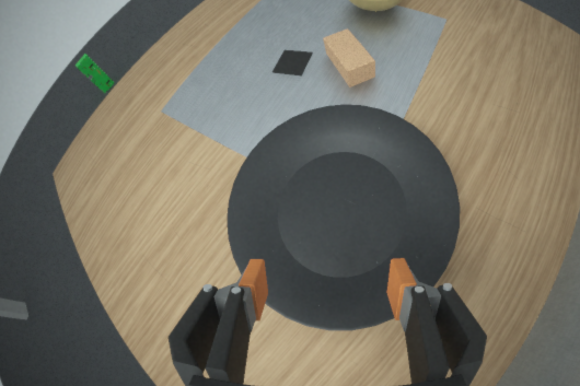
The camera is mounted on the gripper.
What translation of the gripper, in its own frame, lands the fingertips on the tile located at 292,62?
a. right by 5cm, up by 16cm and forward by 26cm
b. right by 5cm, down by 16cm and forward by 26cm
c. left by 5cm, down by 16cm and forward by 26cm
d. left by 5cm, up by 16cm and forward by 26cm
d
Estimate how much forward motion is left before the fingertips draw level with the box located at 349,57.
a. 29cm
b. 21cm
b
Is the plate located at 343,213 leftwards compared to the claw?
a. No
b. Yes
a
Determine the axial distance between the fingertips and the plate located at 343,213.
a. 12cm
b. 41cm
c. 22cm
a
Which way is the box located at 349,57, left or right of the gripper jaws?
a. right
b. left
a
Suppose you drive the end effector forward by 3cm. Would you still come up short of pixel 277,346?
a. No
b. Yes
b
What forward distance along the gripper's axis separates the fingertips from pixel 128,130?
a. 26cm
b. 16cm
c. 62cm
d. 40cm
a
